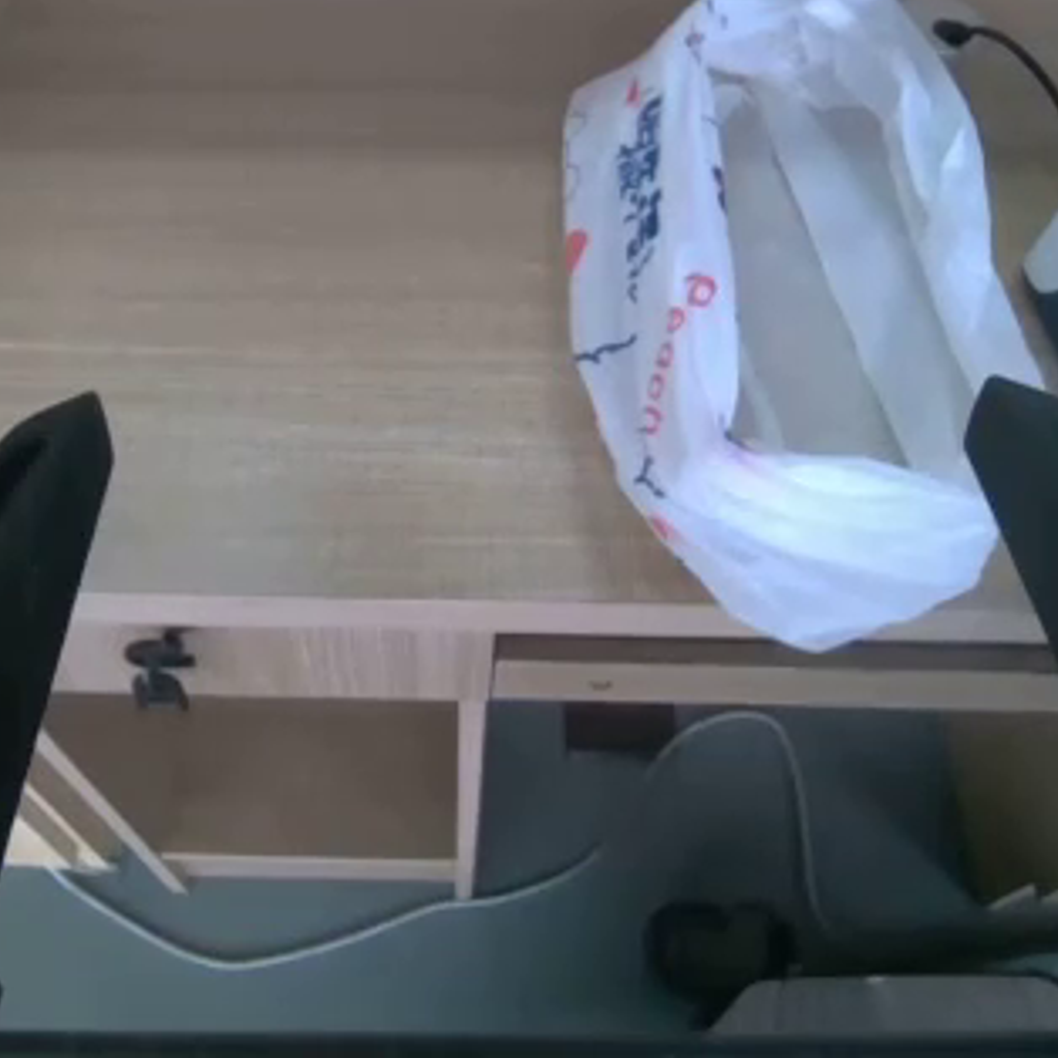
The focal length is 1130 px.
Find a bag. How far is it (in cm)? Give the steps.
Location: (793, 318)
Edges: (580, 366), (988, 261)
Apparent size = √((988 - 580)² + (366 - 261)²) = 421 px
Physical size ≈ 18.3 cm
Depth = focal length × physical size / apparent size = 1130 × 18.3 / 421 = 49.1 cm
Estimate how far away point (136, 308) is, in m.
0.53
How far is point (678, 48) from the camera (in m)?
0.49
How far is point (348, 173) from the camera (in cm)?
58.1
